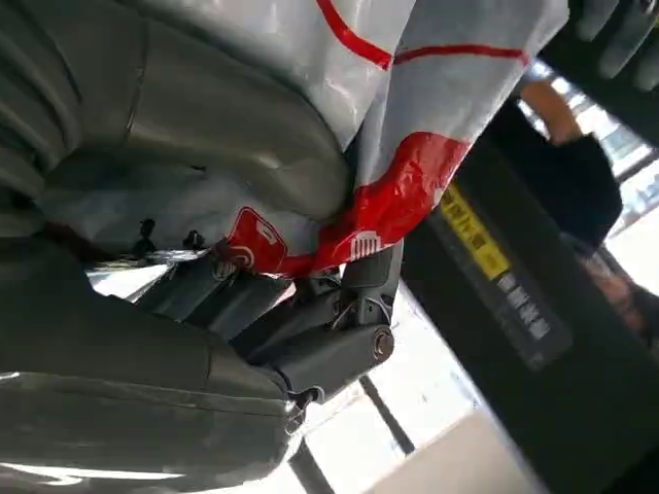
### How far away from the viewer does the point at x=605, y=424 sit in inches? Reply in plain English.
Depth: 13.1 inches.

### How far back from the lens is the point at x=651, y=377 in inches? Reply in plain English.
Roughly 13.3 inches from the viewpoint.

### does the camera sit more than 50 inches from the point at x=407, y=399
Yes.

